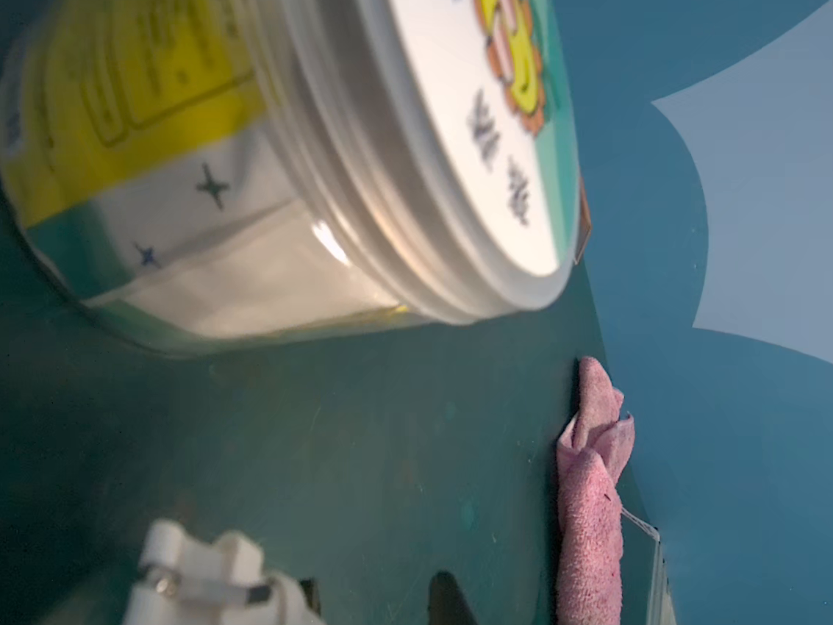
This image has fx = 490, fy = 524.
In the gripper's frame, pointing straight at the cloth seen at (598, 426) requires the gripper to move down.
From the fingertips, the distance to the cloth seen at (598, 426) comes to 35 cm.
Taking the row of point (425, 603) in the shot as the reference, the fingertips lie above it.
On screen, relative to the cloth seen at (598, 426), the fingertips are lower.
